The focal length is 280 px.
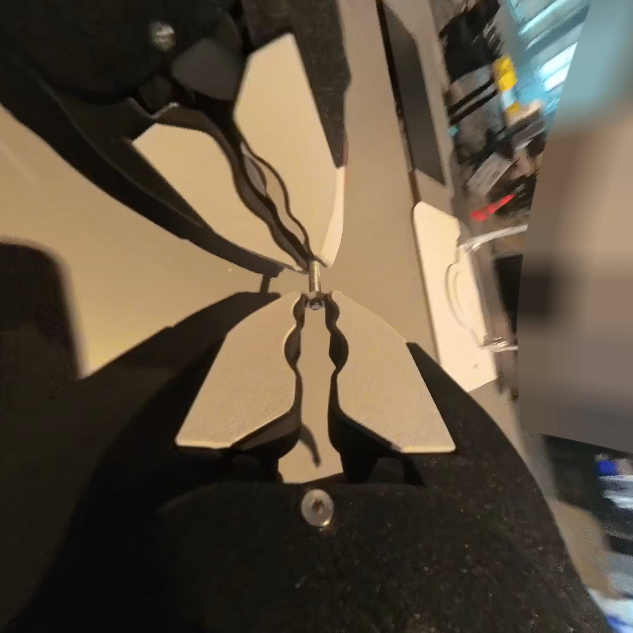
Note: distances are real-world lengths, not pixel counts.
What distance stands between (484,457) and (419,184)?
0.358 m

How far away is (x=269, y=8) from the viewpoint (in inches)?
2.88

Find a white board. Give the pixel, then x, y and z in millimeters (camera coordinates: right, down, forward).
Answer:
[447, 303], at (154, -16, 327)

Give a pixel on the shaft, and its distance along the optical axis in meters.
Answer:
(314, 278), 0.137 meters

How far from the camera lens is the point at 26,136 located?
111mm

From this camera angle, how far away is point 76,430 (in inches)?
4.19

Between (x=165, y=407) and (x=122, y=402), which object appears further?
(x=122, y=402)

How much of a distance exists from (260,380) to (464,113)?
17.018 ft

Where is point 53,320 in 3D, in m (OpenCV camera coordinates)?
(-0.101, 0.001, 0.107)

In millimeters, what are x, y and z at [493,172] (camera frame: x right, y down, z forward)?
(2272, -1845, 3524)

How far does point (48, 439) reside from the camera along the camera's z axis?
101 millimetres

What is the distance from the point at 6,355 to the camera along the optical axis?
98 millimetres

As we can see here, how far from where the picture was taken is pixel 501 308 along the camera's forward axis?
58.3 cm

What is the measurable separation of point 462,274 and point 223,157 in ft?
1.109

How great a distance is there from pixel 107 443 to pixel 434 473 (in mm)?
121

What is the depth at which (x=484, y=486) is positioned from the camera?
56 mm

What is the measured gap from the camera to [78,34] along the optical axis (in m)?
0.073

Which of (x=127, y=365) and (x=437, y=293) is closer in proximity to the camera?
(x=127, y=365)

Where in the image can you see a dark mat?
(414,105)

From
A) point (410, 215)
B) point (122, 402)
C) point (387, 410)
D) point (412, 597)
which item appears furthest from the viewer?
point (410, 215)
